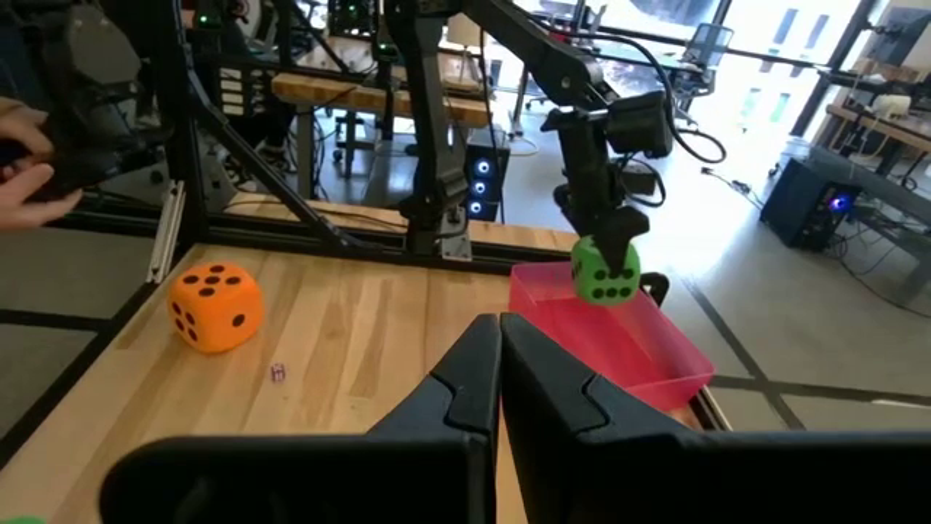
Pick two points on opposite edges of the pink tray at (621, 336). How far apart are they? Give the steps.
Actual span ≈ 28.7 cm
Edge pixels: (526, 265), (699, 389)
Span in the image = √((699 − 526)² + (389 − 265)²) = 213 px
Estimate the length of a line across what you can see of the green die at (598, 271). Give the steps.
Actual span ≈ 8.7 cm
Edge pixels: (572, 271), (639, 271)
Span in the image = 639 − 572 = 67 px
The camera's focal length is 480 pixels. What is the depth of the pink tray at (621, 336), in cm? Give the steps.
Depth = focal length × actual span ÷ span in the image = 480 × 28.7 ÷ 213 = 64.7 cm
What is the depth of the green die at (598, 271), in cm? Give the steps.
Depth = focal length × actual span ÷ span in the image = 480 × 8.7 ÷ 67 = 62.3 cm
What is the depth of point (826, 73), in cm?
367.7
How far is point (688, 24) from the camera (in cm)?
440.4
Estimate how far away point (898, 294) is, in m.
2.736
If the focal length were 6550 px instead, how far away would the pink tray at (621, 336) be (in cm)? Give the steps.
Depth = focal length × actual span ÷ span in the image = 6550 × 28.7 ÷ 213 = 882.6 cm
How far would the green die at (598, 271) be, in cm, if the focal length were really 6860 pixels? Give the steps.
Depth = focal length × actual span ÷ span in the image = 6860 × 8.7 ÷ 67 = 890.8 cm
